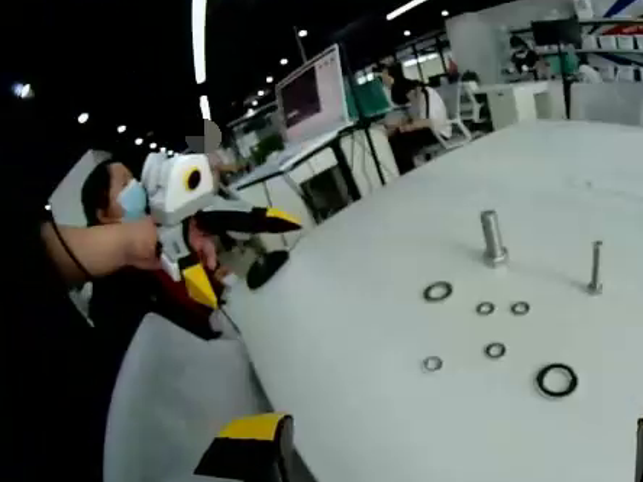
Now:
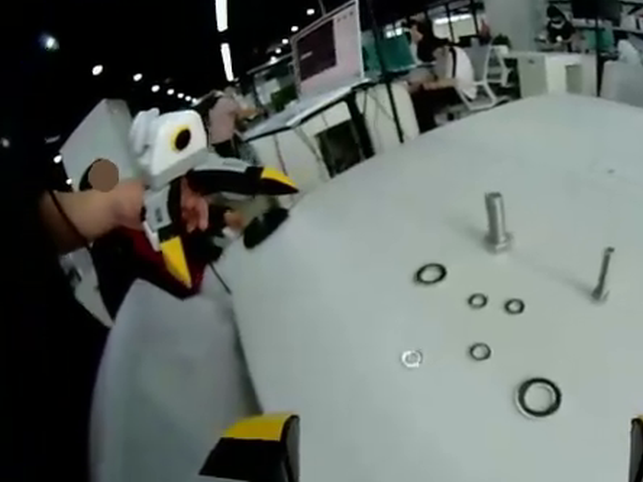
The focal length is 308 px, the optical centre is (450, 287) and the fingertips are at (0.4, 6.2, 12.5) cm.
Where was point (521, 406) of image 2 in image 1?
[540, 389]
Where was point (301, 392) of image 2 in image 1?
[321, 407]
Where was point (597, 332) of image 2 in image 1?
[597, 320]
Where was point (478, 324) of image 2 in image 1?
[489, 328]
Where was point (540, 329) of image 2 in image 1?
[547, 324]
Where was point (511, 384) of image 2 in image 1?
[529, 372]
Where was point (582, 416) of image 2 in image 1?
[596, 394]
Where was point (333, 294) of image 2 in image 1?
[345, 319]
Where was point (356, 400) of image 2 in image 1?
[379, 407]
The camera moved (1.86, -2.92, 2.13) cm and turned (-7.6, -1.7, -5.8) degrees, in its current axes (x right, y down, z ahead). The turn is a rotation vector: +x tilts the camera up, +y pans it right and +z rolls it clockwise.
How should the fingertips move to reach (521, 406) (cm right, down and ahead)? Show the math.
Match in image 1: (540, 389)
Lens distortion: small
Corrected for the turn = (540, 389) rotated by (7.6, 1.7, 5.8) degrees = (538, 355)
Parallax in y = 355 − 406 = -51 px
Pixels from centre = 355 − 287 = 68 px
Depth = (focal length × move down − pixels from centre × move ahead) ÷ parallax = (308 × (-2.92) − 68 × 2.13) ÷ (-51) = (-899.36 − 144.84) ÷ (-51) = -1044.2 ÷ (-51) = 20.5 cm
Right of the camera ≈ 5.0 cm
Down from the camera ≈ 8.5 cm
From the fingertips = (right, down, depth) − fingertips = (5.0, 8.5, 20.5) − (0.4, 6.2, 12.5) = (4.6, 2.3, 8.0) cm
Between the fingers? no
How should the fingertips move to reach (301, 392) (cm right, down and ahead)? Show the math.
Match in image 1: (321, 407)
Lens distortion: large, but it has little effect on this depth
Corrected for the turn = (321, 407) rotated by (7.6, 1.7, 5.8) degrees = (327, 349)
Parallax in y = 349 − 392 = -43 px
Pixels from centre = 349 − 287 = 62 px
Depth = (focal length × move down − pixels from centre × move ahead) ÷ parallax = (308 × (-2.92) − 62 × 2.13) ÷ (-43) = (-899.36 − 132.06) ÷ (-43) = -1031.42 ÷ (-43) = 24.0 cm
Right of the camera ≈ -13.2 cm
Down from the camera ≈ 9.4 cm
From the fingertips = (right, down, depth) − fingertips = (-13.2, 9.4, 24.0) − (0.4, 6.2, 12.5) = (-13.6, 3.2, 11.5) cm
Between the fingers? no
